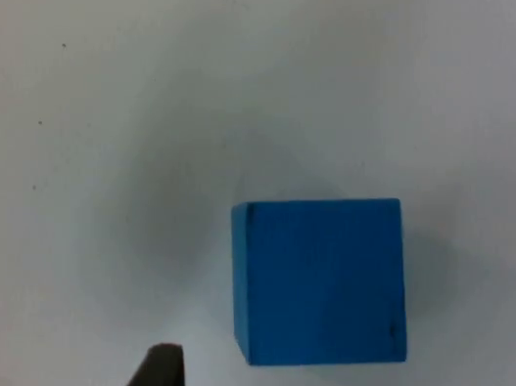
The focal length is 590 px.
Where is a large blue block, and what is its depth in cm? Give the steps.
Position in the image: (319, 281)
Edges: (316, 200), (321, 363)
Apparent size = √((321 − 316)² + (363 − 200)²) = 163 px
Actual size ≈ 4.8 cm
Distance = focal length × actual size ÷ apparent size = 590 × 4.8 ÷ 163 = 17.4 cm
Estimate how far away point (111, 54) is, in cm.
22.7
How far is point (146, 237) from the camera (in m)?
0.23
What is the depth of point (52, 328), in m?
0.22
